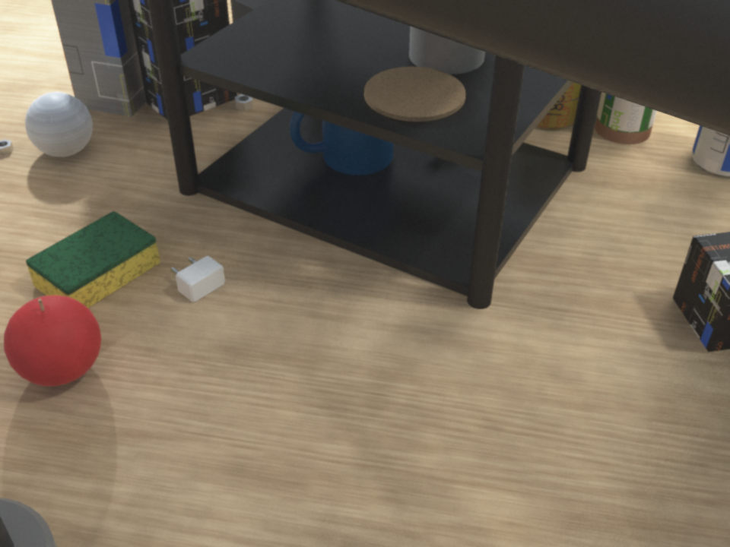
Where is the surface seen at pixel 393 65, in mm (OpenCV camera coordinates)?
(26, -187, 773)

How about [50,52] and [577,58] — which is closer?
[577,58]

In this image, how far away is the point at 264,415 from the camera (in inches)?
25.67

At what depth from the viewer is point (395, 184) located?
0.861 meters

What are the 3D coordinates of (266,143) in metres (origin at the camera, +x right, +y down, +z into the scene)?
(-0.105, -0.139, 0.917)

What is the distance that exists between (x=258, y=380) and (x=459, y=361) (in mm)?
162

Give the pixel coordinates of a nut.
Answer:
[243,102]

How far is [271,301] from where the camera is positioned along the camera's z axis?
2.450 ft

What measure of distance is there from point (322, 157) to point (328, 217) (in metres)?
0.103

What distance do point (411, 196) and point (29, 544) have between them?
47.2 centimetres

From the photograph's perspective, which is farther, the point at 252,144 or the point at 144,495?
the point at 252,144

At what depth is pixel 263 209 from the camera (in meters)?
0.829

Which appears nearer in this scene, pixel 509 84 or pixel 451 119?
pixel 509 84

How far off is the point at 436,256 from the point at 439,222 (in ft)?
0.162

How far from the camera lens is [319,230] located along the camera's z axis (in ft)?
2.642

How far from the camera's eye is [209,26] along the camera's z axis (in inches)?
36.62

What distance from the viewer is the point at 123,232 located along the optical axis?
767 millimetres

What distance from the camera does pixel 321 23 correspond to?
2.743 feet

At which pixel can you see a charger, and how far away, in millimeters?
(199, 278), 735 millimeters
